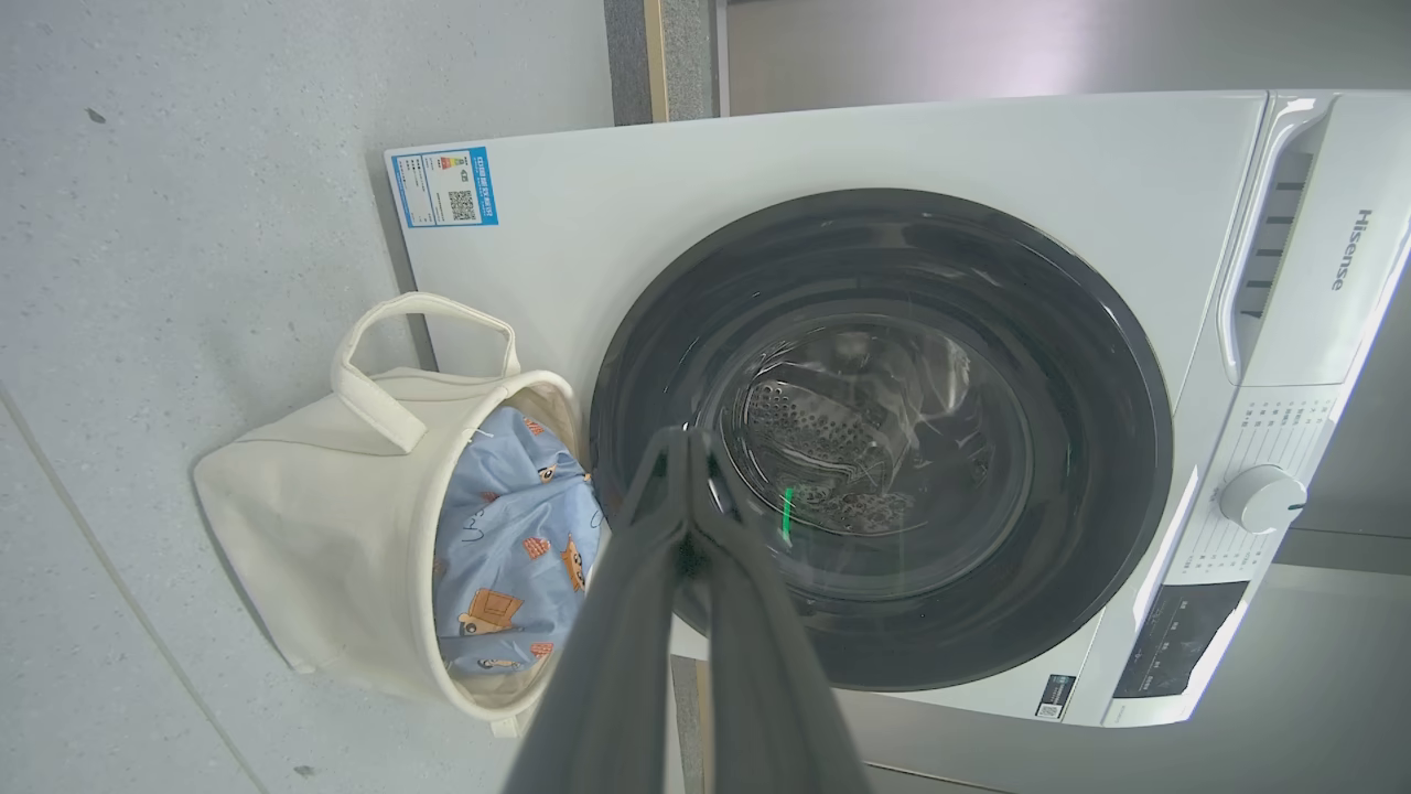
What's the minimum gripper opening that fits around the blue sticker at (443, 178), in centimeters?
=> 6.5 centimeters.
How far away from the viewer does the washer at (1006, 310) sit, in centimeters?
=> 40.1 centimeters.
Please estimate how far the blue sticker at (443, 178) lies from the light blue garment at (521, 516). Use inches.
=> 12.4 inches.
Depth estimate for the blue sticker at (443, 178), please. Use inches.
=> 19.2 inches.
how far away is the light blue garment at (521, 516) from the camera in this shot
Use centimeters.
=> 45.9 centimeters.
